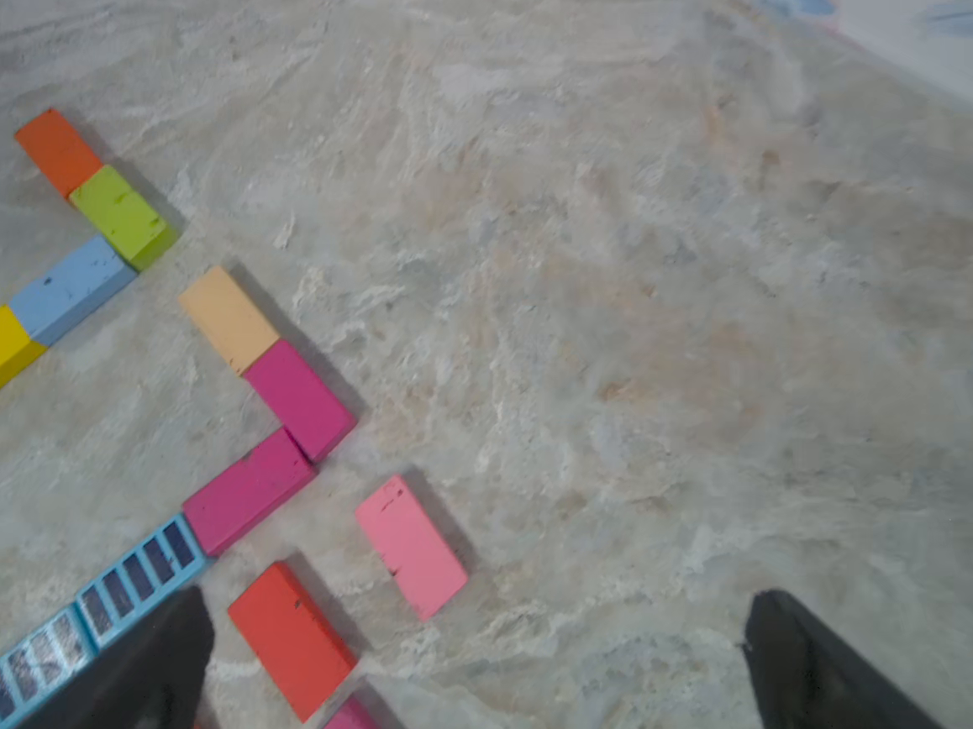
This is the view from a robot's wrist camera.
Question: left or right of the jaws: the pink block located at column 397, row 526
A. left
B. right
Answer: A.

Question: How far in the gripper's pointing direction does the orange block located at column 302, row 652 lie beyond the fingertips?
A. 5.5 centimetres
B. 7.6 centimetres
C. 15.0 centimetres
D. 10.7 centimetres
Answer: D.

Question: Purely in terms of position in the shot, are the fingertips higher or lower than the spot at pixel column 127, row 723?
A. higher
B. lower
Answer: A.

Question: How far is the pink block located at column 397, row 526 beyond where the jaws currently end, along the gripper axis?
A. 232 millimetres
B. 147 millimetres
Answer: B.

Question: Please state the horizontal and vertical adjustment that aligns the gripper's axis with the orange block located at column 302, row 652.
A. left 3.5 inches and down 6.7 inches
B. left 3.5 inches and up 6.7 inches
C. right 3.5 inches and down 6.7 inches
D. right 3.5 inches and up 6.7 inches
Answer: A.

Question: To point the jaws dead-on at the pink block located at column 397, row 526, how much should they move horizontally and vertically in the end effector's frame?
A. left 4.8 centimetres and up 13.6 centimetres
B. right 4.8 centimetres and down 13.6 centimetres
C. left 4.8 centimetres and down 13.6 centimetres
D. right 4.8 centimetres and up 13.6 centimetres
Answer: C.

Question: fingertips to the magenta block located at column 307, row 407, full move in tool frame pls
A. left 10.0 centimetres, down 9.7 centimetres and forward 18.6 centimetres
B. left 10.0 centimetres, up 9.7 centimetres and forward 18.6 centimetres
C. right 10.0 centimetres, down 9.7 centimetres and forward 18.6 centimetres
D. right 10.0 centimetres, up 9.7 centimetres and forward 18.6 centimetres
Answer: A.

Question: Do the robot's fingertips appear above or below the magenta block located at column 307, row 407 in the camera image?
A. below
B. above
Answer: A.

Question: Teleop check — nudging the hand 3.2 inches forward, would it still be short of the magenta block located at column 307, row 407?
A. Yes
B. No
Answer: A.

